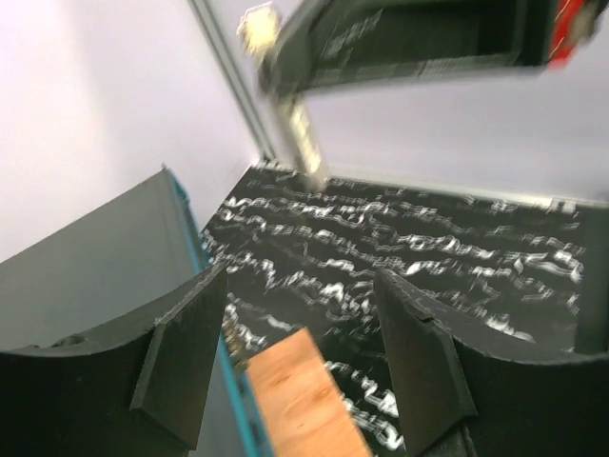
> the spot at (172, 188) or the spot at (224, 405) nearer to camera
Answer in a sentence.
Pretty sure it's the spot at (224, 405).
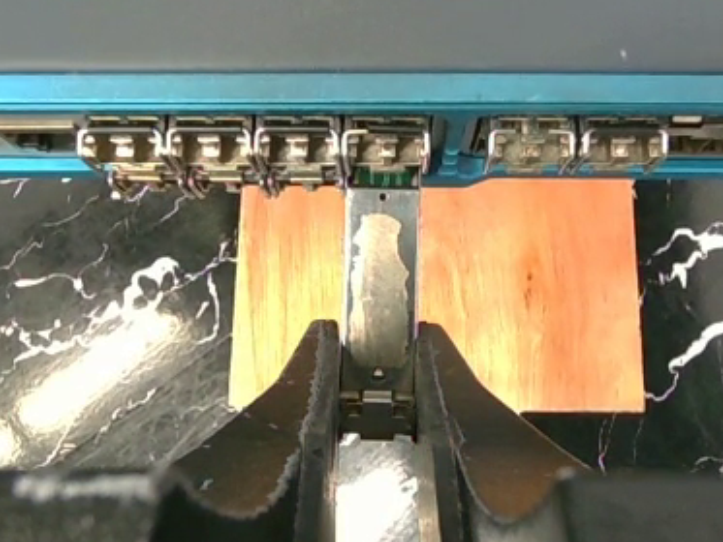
> the spot at (270, 74) or the spot at (280, 364) nearer to camera
Answer in a sentence.
Pretty sure it's the spot at (270, 74).
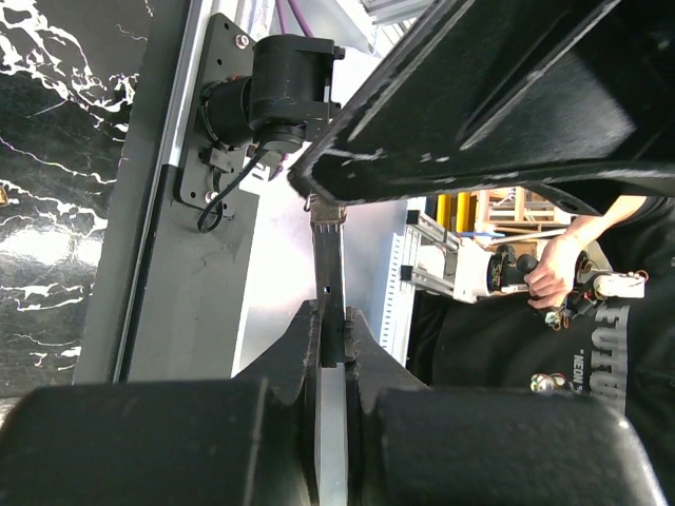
> the spot at (189, 210) or the spot at (640, 148) nearer to camera
Answer in a sentence.
Pretty sure it's the spot at (640, 148).
